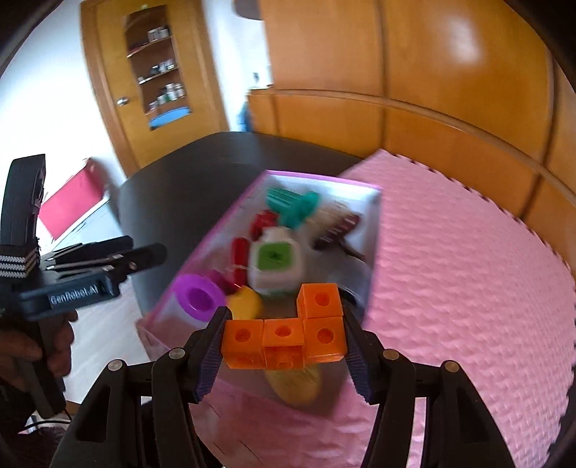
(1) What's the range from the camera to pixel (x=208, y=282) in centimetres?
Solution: 18.7cm.
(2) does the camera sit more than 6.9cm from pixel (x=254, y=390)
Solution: Yes.
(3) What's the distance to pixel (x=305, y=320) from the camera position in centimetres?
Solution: 10.3cm.
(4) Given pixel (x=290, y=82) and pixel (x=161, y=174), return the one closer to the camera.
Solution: Pixel (x=290, y=82).
